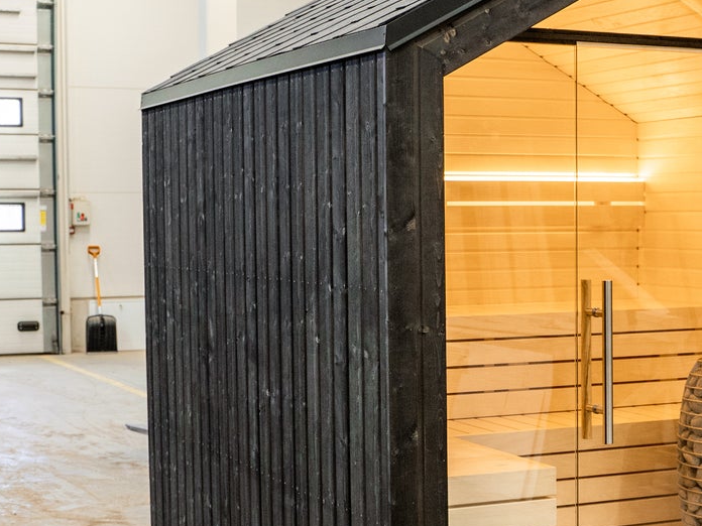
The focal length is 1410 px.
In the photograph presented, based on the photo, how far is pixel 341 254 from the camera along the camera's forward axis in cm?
485

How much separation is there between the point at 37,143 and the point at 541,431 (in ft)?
54.9

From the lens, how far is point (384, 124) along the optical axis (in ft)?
14.8

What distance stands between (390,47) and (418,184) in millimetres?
438

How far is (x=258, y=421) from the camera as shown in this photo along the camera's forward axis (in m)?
5.77

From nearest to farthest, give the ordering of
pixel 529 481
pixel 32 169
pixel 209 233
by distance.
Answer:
1. pixel 529 481
2. pixel 209 233
3. pixel 32 169

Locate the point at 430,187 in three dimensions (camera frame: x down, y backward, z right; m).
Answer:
(-0.24, -4.57, 0.26)

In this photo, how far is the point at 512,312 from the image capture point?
5429mm

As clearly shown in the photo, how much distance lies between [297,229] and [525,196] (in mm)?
864

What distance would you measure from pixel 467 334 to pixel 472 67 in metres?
1.02

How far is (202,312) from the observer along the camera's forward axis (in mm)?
6584

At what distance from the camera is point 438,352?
4.58 metres

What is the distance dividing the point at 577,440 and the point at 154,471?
2541 mm

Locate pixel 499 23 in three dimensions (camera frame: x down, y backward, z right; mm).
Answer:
(-795, -4688, 497)

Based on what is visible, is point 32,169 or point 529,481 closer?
point 529,481

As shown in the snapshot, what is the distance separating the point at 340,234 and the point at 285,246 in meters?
0.59

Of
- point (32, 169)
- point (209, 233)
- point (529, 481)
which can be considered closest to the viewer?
point (529, 481)

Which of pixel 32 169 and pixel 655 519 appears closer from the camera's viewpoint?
pixel 655 519

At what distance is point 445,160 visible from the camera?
16.4ft

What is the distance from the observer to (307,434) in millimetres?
5205

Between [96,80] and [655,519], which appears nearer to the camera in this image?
[655,519]

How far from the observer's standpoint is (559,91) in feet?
17.5

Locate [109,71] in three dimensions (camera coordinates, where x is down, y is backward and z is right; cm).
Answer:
(-278, -2141, -345)
